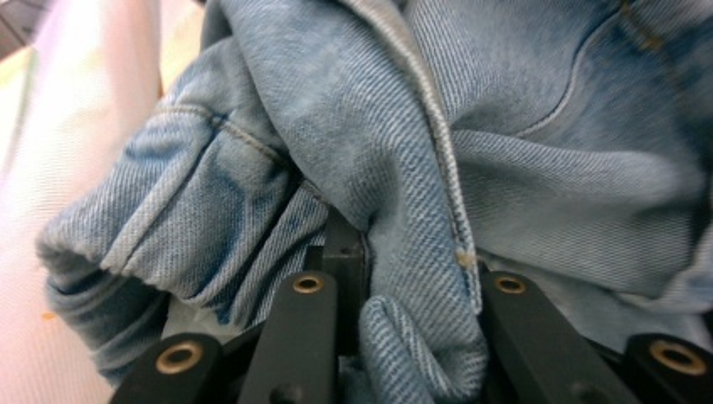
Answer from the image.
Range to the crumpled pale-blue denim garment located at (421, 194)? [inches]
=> Approximately 2.8 in
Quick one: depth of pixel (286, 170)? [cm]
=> Approximately 9.7 cm
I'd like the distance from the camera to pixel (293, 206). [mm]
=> Approximately 96 mm
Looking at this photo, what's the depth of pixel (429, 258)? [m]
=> Approximately 0.068 m
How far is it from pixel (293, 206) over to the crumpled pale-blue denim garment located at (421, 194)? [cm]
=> Approximately 3.9 cm
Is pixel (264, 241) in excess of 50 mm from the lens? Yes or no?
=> Yes
